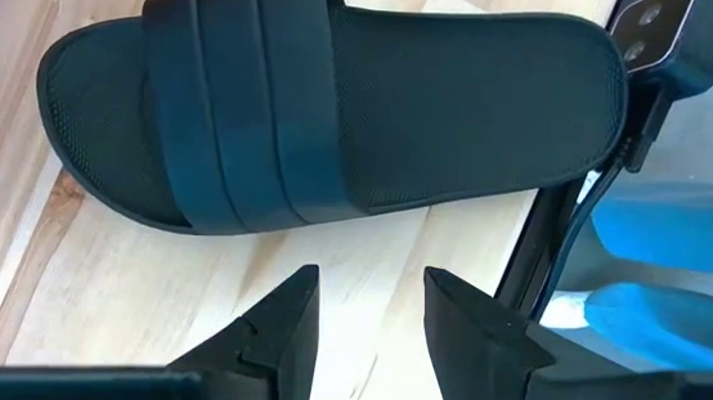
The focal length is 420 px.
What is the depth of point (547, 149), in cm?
18.4
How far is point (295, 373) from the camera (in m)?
0.072
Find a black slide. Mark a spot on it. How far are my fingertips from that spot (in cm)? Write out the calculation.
Where the fingertips would meet: at (379, 287), depth ≈ 11.0 cm
Black slide: at (264, 108), depth ≈ 15.1 cm
Forward = object depth − fingertip depth = 15.1 − 11.0 = 4.1 cm
Right of the fingertips ≈ -3.8 cm
Down from the fingertips ≈ -5.8 cm
Distance = √(forward² + right² + down²) = √(4.1² + (-3.8)² + (-5.8)²) = 8.1 cm
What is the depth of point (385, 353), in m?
0.216
